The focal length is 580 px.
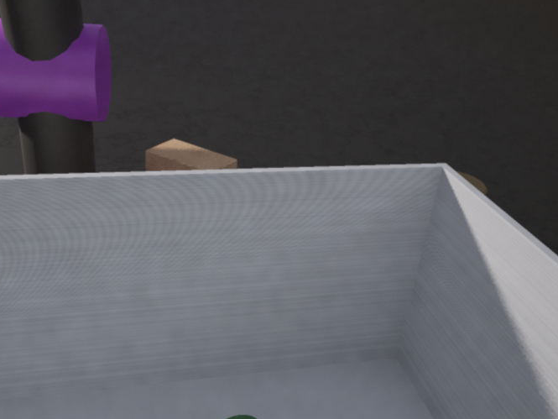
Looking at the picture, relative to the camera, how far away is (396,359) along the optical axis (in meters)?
0.469

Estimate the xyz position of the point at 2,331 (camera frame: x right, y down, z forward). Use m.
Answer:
(-0.177, 0.078, 0.368)

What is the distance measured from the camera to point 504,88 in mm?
1245

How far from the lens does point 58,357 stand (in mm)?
388

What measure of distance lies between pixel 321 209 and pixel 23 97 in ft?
0.962

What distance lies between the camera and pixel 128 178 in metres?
0.340

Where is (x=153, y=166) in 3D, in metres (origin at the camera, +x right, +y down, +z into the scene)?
(-0.129, -0.044, 0.596)

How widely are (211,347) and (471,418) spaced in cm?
17.8

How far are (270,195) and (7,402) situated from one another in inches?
9.05

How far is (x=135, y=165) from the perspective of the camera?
2.463 ft

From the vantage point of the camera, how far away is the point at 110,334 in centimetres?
39.0

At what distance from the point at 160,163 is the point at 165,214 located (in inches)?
9.56

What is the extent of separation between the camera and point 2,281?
0.351m

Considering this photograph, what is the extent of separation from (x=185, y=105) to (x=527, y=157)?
54.8 centimetres

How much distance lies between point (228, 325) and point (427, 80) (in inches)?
38.54

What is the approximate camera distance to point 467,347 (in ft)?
1.226

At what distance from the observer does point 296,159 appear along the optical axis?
2.679 feet

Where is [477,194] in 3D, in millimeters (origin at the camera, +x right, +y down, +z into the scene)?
(120, -9, 359)
